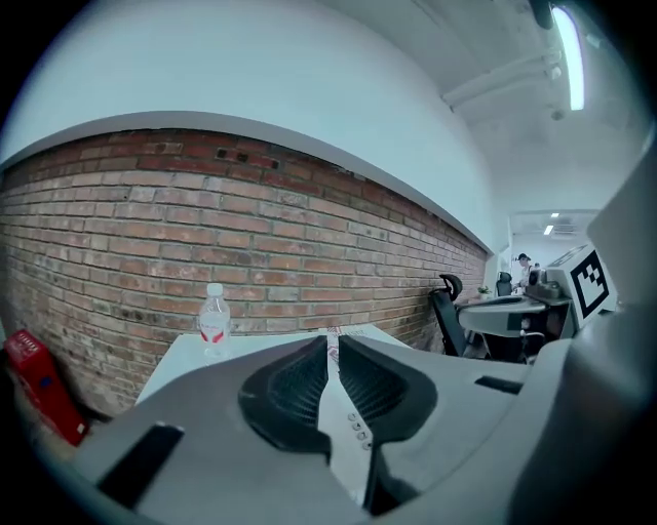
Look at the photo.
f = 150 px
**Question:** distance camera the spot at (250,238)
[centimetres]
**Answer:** 48.5

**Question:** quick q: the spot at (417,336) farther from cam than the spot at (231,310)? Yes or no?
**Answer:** yes

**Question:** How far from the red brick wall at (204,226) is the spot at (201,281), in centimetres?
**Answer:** 18.0

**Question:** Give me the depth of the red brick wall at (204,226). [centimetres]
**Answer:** 41.4

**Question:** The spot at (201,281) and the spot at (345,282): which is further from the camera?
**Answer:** spot at (345,282)

